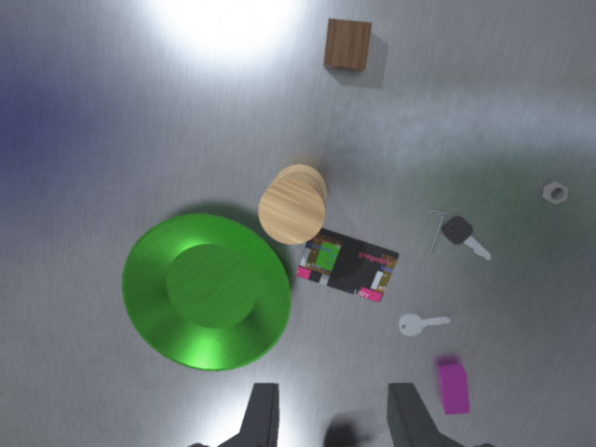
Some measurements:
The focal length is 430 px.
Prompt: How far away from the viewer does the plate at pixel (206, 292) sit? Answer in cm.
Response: 42.0cm

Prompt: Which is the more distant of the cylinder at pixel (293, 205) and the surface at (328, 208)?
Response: the surface at (328, 208)

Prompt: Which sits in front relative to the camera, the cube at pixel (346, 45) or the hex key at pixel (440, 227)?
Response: the cube

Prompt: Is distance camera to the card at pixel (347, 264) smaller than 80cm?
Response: yes

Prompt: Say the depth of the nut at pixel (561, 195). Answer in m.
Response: 0.366m

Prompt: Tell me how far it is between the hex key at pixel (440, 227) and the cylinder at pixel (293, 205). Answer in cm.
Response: 15.0cm

